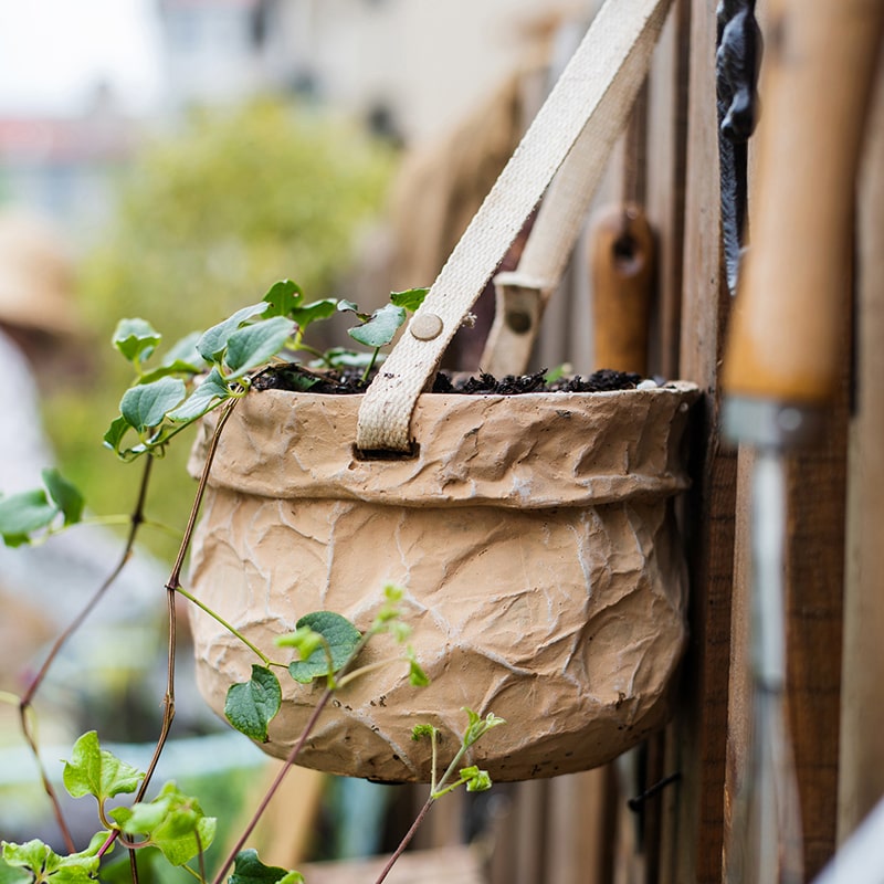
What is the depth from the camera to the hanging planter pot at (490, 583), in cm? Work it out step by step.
Edge pixels: (190, 580), (688, 580)
True span across the view ≈ 26.0 cm
Span in the image = 688 - 190 = 498 px
Focal length ≈ 960 px
Depth = focal length * true span / span in the image = 960 * 26.0 / 498 = 50.1 cm
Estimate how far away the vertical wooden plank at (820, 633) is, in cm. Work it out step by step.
Edge pixels: (820, 436), (807, 880)
True span across the view ≈ 20.1 cm
Span in the image = sqrt((820 - 807)^2 + (880 - 436)^2) = 444 px
Depth = focal length * true span / span in the image = 960 * 20.1 / 444 = 43.5 cm
